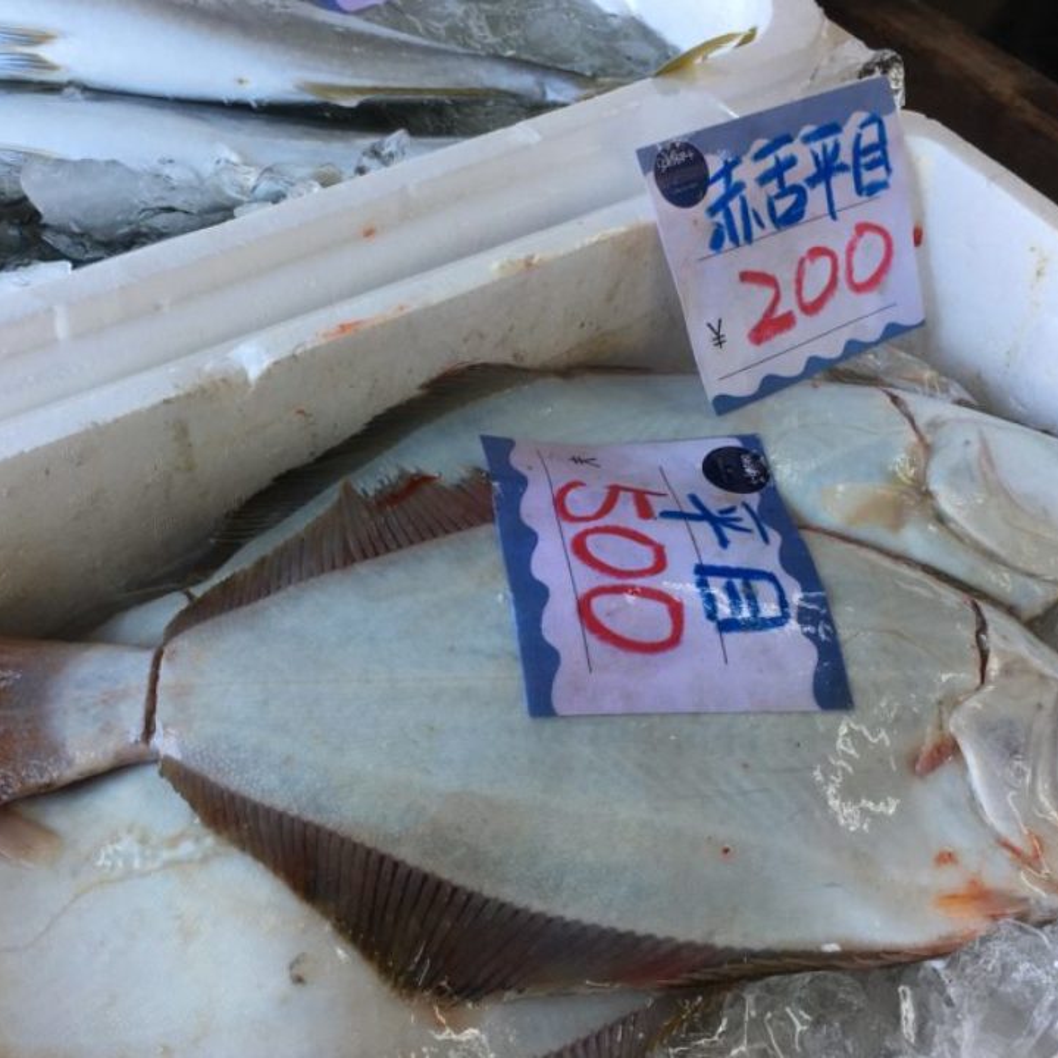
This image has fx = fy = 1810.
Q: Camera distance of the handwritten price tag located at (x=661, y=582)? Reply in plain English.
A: The camera's distance to the handwritten price tag located at (x=661, y=582) comes out to 58.4 centimetres.
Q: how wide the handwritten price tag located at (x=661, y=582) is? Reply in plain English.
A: The width of the handwritten price tag located at (x=661, y=582) is 10.2 centimetres.
